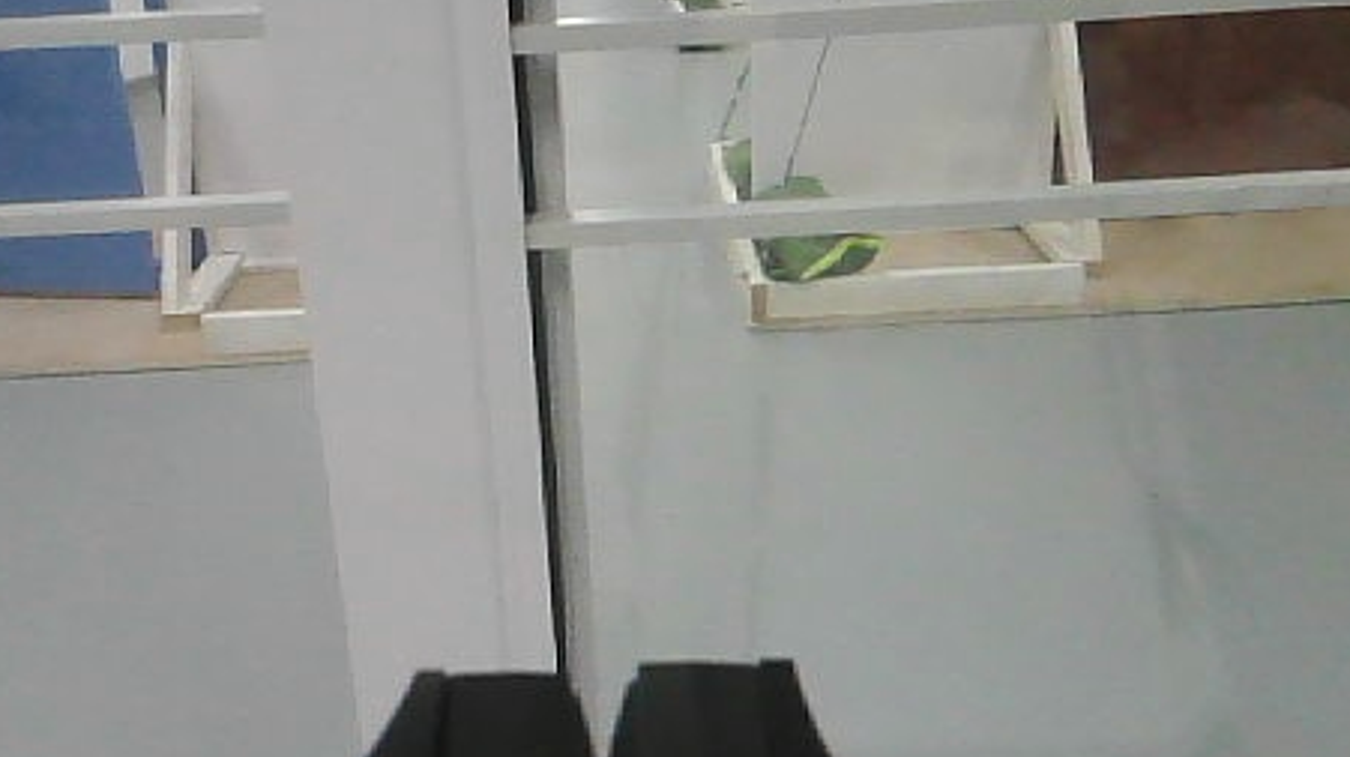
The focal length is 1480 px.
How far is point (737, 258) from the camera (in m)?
0.513
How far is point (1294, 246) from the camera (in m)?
0.509
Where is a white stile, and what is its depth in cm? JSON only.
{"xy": [408, 249], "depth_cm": 51.1}
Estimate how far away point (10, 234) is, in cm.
54.5
